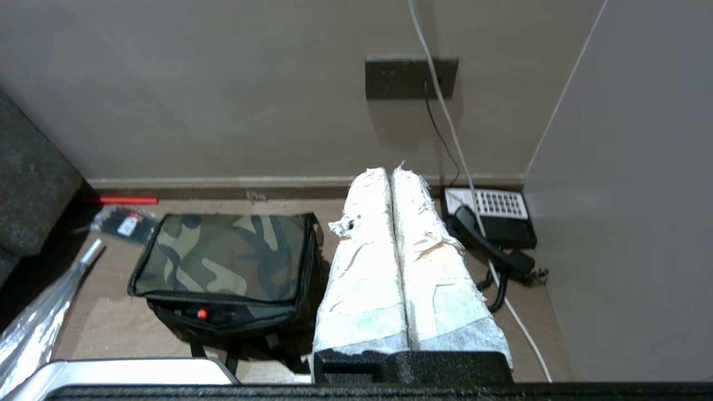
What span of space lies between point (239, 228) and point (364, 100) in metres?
0.369

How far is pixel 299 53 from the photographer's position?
26.68 inches

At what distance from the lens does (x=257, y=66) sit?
70.2cm

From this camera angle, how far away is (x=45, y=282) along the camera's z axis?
869 mm

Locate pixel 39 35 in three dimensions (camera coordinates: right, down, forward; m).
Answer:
(-0.595, -0.311, 0.661)

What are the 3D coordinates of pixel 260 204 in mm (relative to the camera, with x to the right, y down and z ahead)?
(-272, 5, 995)

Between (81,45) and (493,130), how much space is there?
33.79 inches

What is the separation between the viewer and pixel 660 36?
0.482 m

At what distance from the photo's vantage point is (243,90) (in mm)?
744

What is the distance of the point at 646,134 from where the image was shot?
51.1 centimetres

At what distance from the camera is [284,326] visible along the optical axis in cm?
65.0

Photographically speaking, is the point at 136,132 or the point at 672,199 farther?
the point at 136,132

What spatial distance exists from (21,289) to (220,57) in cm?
75.4

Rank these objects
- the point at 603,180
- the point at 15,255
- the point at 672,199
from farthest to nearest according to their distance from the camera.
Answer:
the point at 15,255 → the point at 603,180 → the point at 672,199

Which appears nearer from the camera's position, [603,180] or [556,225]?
[603,180]

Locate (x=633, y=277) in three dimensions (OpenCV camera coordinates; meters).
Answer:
(0.420, 0.114, 0.545)

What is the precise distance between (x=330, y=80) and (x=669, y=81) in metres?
0.539

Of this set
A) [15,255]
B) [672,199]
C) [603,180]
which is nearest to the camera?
[672,199]

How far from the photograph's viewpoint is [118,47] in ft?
2.209

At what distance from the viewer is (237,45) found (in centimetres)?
66.8

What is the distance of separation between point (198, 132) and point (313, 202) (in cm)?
33.8

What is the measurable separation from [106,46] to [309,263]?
0.567 metres

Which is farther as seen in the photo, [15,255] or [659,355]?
[15,255]
